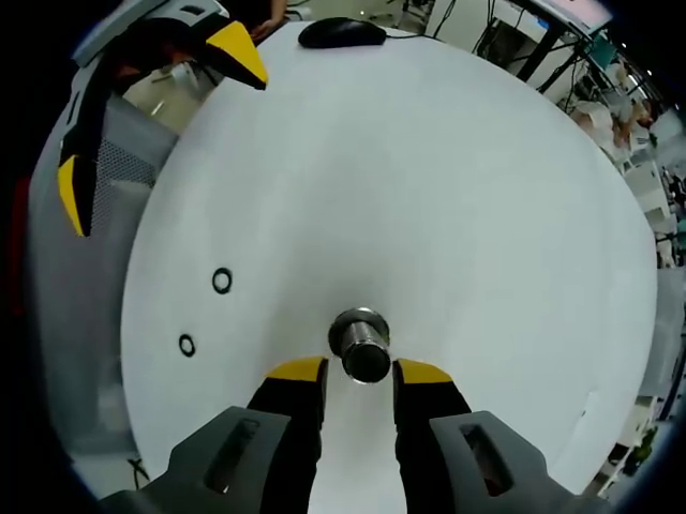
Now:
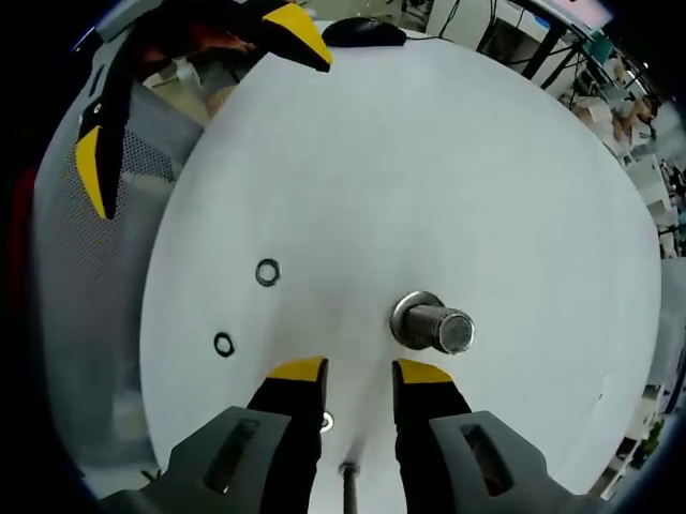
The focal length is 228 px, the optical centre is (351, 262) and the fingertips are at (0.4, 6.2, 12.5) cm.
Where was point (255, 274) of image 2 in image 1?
[212, 282]
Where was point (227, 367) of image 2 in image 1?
[190, 366]
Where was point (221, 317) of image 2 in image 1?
[186, 320]
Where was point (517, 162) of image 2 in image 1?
[506, 166]
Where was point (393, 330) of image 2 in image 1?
[330, 343]
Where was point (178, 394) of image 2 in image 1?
[152, 388]
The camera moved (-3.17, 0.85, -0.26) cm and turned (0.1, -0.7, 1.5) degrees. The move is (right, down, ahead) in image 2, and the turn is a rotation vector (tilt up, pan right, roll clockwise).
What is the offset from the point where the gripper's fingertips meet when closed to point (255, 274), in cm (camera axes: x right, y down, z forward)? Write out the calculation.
Same point in image 1: (212, 282)
Lens distortion: too large to triangulate
Depth by eye ≈ 15.0 cm
Right of the camera ≈ -6.7 cm
Down from the camera ≈ 0.9 cm
Offset = (right, down, depth) - fingertips = (-6.7, 0.9, 15.0) - (0.4, 6.2, 12.5) = (-7.1, -5.3, 2.5) cm
Is that point where the fingertips would close? no
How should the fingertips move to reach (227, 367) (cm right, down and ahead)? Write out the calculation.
Same point in image 1: (190, 366)
Lens distortion: too large to triangulate
Depth by eye ≈ 14.0 cm
Right of the camera ≈ -9.3 cm
Down from the camera ≈ 8.0 cm
Offset = (right, down, depth) - fingertips = (-9.3, 8.0, 14.0) - (0.4, 6.2, 12.5) = (-9.7, 1.8, 1.5) cm
Is that point where the fingertips would close? no
